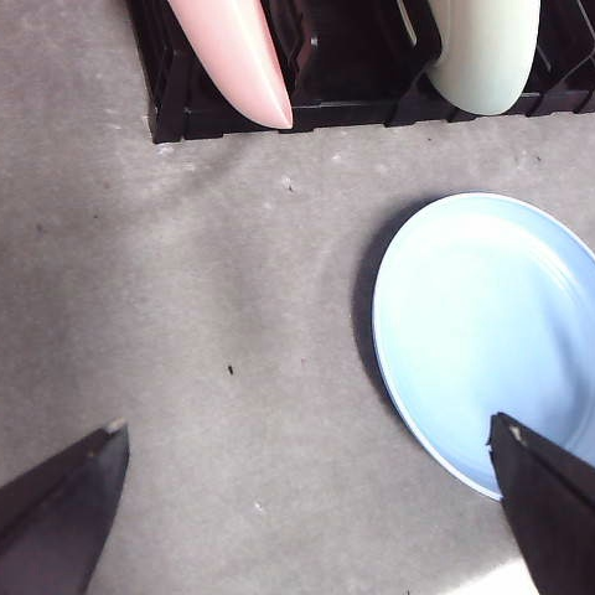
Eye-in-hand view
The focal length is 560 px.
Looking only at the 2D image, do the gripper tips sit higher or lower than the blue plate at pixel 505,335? The gripper tips are lower in the 2D image.
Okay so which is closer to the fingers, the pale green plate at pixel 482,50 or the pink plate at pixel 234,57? Nearer: the pink plate
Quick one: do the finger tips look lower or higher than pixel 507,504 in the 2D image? In the 2D image, the finger tips appear higher than pixel 507,504.
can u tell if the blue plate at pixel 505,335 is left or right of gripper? Right, as far as I can tell.
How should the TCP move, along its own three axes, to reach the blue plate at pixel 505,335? In the end effector's own frame, reaching the blue plate at pixel 505,335 takes a move of 133 millimeters right, 89 millimeters down and 250 millimeters forward.
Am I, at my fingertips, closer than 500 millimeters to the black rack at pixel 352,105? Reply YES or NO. YES
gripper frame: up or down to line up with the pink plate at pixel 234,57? In the end effector's frame, pointing straight at the pink plate at pixel 234,57 requires the gripper to move up.
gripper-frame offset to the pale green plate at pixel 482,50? Move the gripper 88 millimeters right, 89 millimeters up and 213 millimeters forward.
